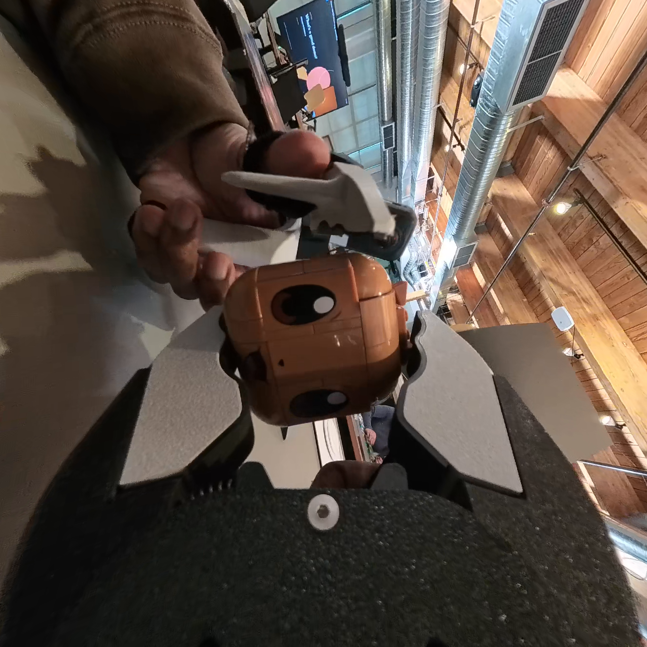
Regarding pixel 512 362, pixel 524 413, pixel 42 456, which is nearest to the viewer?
pixel 524 413

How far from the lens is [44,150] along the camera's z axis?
0.141 m

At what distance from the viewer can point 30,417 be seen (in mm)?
105

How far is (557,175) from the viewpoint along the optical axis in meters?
3.032

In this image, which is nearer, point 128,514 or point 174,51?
point 128,514

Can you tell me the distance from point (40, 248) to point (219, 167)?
0.099m

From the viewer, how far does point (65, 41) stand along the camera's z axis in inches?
5.78

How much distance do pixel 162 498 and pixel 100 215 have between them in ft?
0.589

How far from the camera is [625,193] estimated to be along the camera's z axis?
2030mm

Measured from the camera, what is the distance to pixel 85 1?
0.143m

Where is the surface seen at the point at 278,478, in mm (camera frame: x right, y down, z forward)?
(-47, 162, 285)

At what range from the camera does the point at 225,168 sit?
16.3 cm

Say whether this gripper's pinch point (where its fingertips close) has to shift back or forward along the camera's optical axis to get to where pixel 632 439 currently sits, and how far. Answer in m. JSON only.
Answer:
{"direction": "forward", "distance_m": 2.922}

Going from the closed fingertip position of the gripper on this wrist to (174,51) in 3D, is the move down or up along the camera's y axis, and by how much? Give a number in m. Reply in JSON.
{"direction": "up", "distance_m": 0.153}

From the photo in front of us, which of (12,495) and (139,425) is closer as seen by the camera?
(139,425)

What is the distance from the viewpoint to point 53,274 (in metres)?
0.128

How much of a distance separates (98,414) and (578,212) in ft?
13.757

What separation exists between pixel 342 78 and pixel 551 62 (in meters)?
3.537

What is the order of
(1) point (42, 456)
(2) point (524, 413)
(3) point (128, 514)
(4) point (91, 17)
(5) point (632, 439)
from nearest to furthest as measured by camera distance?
(3) point (128, 514) < (2) point (524, 413) < (1) point (42, 456) < (4) point (91, 17) < (5) point (632, 439)

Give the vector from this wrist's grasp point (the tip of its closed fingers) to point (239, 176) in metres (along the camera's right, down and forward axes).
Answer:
(-0.030, -0.044, -0.046)

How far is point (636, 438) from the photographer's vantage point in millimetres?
2631

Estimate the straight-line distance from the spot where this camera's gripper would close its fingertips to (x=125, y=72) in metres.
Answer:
0.177

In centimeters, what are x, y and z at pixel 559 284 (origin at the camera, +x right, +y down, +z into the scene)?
(272.1, -45.3, 313.3)

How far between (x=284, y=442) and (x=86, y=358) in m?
0.238

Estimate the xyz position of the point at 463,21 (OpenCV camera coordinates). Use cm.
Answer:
(180.7, -391.2, 351.1)

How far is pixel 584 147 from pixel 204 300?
302.3 cm
